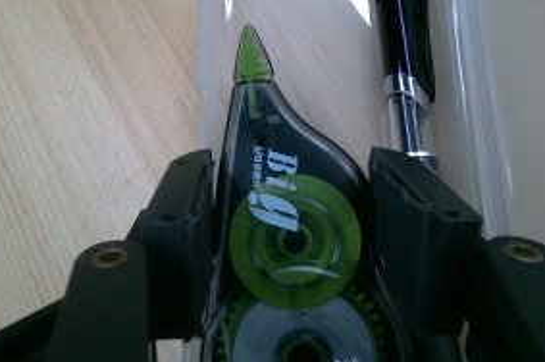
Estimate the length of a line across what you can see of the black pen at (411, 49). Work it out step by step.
Actual size ≈ 1.4 cm
Endpoints: (381, 52), (429, 48)
Size in the image = √((429 − 381)² + (52 − 48)²) = 48 px
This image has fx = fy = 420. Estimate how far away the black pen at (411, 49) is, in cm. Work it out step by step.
Depth = focal length × actual size / size in the image = 420 × 1.4 / 48 = 12.2 cm
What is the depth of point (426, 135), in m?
0.12
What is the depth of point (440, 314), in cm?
7.4
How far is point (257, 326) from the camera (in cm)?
8.5
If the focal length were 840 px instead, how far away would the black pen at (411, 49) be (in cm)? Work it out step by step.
Depth = focal length × actual size / size in the image = 840 × 1.4 / 48 = 24.5 cm
